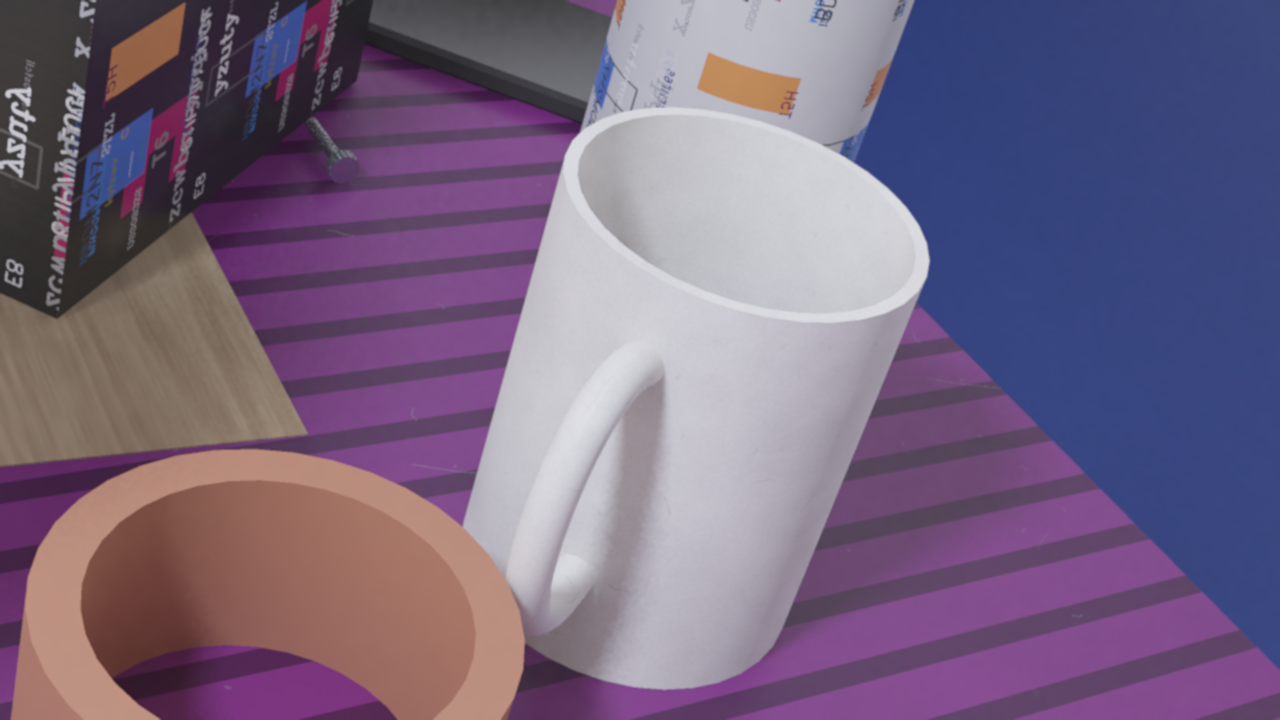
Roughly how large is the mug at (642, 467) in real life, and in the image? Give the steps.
True size ≈ 13.4 cm
Endpoints: (562, 664), (781, 129)
Apparent size = √((781 - 562)² + (664 - 129)²) = 578 px
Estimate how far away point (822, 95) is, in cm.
58.6
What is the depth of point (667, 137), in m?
0.479
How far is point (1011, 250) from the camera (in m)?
2.499
